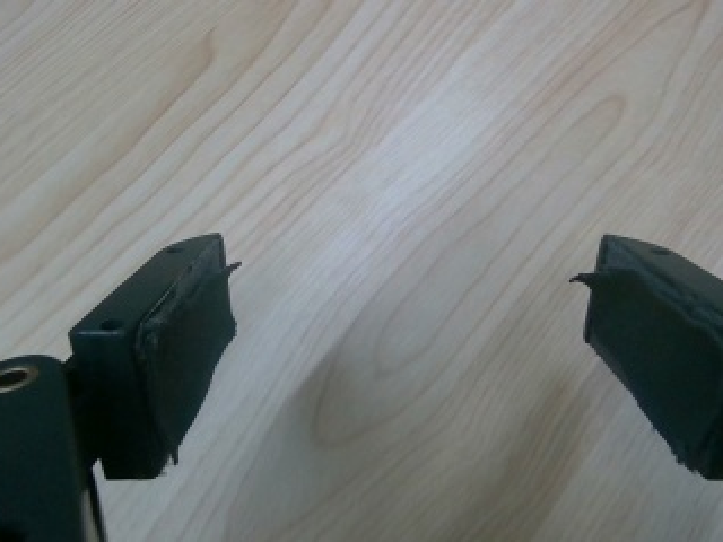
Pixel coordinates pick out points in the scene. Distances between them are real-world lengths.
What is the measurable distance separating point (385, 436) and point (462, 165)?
77 millimetres

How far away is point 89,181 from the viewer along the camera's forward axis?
0.16 metres

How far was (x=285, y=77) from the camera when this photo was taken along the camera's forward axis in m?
0.16

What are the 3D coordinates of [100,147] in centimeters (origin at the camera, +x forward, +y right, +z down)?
(16.5, -8.7, -4.1)

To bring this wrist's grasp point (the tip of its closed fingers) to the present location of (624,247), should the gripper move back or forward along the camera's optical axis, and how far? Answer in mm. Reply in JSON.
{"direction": "back", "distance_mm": 24}

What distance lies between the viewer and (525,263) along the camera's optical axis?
4.91 inches

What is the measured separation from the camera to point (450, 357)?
0.12m

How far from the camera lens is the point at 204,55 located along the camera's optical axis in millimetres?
175

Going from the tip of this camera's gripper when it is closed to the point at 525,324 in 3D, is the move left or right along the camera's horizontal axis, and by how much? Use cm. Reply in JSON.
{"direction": "right", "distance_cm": 2.7}

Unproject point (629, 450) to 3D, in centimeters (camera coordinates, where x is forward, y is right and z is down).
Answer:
(10.4, 5.8, 3.9)

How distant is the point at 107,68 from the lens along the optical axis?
18.0cm

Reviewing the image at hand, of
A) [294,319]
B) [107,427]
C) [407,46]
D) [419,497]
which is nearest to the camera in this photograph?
[107,427]

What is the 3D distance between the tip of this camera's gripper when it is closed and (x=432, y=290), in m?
0.01

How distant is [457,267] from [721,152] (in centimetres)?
7.8

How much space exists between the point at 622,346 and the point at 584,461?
0.105 feet

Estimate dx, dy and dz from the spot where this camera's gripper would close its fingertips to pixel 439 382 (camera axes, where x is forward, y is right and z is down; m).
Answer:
(0.004, 0.006, 0.020)

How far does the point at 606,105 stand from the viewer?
0.14 m

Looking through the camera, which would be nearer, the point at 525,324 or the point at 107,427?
the point at 107,427

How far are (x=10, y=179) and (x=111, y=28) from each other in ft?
0.23

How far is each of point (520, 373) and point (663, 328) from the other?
0.04m

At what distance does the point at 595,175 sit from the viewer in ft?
0.43

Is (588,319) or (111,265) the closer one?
(588,319)

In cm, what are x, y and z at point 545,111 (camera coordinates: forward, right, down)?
(14.2, 5.4, -4.7)

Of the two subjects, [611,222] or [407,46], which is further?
[407,46]

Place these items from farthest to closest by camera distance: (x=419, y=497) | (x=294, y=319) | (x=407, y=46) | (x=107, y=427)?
(x=407, y=46), (x=294, y=319), (x=419, y=497), (x=107, y=427)

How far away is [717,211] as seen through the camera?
0.400ft

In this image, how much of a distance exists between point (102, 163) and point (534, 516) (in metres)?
0.16
